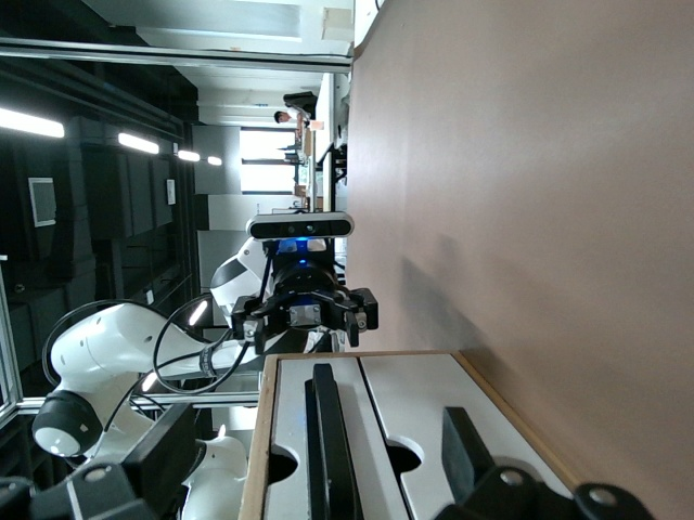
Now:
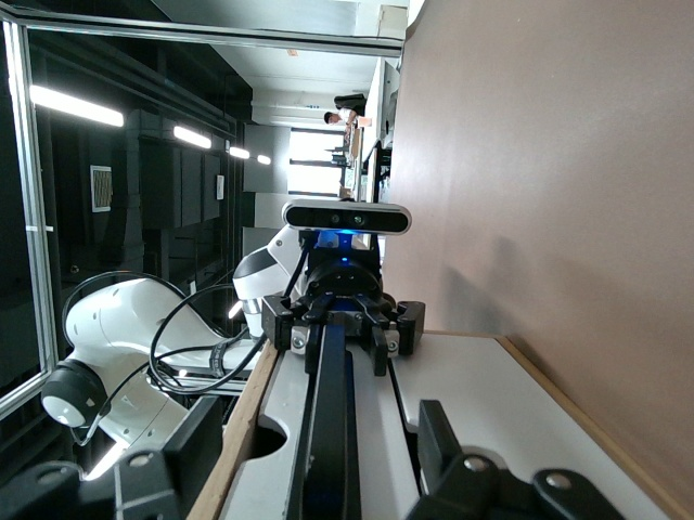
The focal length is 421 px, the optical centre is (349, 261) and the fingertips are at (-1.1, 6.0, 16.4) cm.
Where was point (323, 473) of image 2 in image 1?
[339, 491]
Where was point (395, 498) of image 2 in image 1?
[386, 502]
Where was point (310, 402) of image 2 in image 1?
[316, 432]
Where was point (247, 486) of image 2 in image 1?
[277, 504]
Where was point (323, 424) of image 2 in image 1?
[332, 450]
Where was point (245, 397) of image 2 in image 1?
[258, 430]
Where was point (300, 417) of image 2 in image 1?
[305, 443]
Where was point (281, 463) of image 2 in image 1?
[298, 483]
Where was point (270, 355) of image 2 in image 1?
[269, 390]
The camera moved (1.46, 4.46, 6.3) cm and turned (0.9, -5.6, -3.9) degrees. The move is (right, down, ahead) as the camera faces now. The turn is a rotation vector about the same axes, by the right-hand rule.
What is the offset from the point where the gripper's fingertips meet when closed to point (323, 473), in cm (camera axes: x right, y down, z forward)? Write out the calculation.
Same point in image 1: (339, 491)
Lens distortion: small
With the camera's turn undone = (339, 491) rotated by (-0.9, 5.6, 3.9) degrees = (364, 500)
Parallax in x = 364 - 323 = 41 px
Pixels from centre = 364 - 349 = 15 px
Depth = (focal length * move right - pixels from centre * move ahead) / parallax = (421 * 1.46 - 15 * 6.3) / 41 = (614.66 - 94.5) / 41 = 520.16 / 41 = 12.7 cm
Right of the camera = (x - centre x) * depth / focal length = (323 - 349) * 12.7 / 421 = -0.8 cm
Down from the camera = (y - centre y) * depth / focal length = (473 - 261) * 12.7 / 421 = 6.4 cm
Offset = (right, down, depth) - fingertips = (-0.8, 6.4, 12.7) - (-1.1, 6.0, 16.4) = (0.3, 0.4, -3.7) cm
Between the fingers? maybe
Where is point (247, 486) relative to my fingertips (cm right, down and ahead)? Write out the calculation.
Same point in image 1: (277, 504)
Lens distortion: small
With the camera's turn undone = (277, 504) rotated by (-0.9, 5.6, 3.9) degrees = (302, 505)
Parallax in x = 302 - 247 = 55 px
Pixels from centre = 302 - 349 = -47 px
Depth = (focal length * move right - pixels from centre * move ahead) / parallax = (421 * 1.46 - (-47) * 6.3) / 55 = (614.66 - (-296.1)) / 55 = 910.76 / 55 = 16.6 cm
Right of the camera ~ -4.1 cm
Down from the camera ~ 9.0 cm
Offset = (right, down, depth) - fingertips = (-4.1, 9.0, 16.6) - (-1.1, 6.0, 16.4) = (-3.0, 3.0, 0.2) cm
Between the fingers? no
